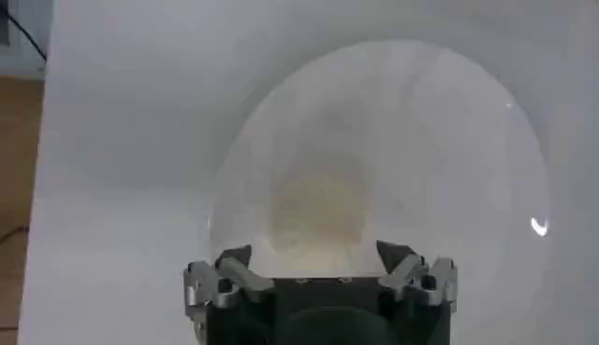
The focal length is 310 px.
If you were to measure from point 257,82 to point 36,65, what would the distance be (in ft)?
2.582

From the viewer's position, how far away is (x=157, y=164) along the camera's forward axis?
227mm

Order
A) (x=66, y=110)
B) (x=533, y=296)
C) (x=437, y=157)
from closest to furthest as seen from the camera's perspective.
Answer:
(x=66, y=110) → (x=437, y=157) → (x=533, y=296)

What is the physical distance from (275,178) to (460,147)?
0.169 meters

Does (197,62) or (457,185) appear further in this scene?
(457,185)

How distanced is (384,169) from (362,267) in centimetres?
8.8

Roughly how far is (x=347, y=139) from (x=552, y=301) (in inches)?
11.73

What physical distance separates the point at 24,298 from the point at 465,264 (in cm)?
36.4

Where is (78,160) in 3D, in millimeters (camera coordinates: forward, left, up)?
(216, 160, 12)

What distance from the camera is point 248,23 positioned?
23.2cm

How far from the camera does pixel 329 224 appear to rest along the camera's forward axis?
0.256m

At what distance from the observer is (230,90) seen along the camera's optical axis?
234 mm

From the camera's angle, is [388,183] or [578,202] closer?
[388,183]

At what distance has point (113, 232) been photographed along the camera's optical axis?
225mm

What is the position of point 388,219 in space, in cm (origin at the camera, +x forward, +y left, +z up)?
(27.0, -7.7, -3.8)

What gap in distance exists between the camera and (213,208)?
223mm

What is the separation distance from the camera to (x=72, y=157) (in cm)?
21.5

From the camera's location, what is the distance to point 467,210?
11.22 inches

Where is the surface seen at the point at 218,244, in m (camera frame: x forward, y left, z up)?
(0.228, 0.062, -0.050)

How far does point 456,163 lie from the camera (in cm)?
27.6

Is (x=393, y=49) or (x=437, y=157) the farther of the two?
(x=437, y=157)

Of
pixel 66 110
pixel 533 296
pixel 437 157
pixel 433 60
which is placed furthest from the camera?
pixel 533 296

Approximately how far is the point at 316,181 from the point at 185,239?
0.370ft
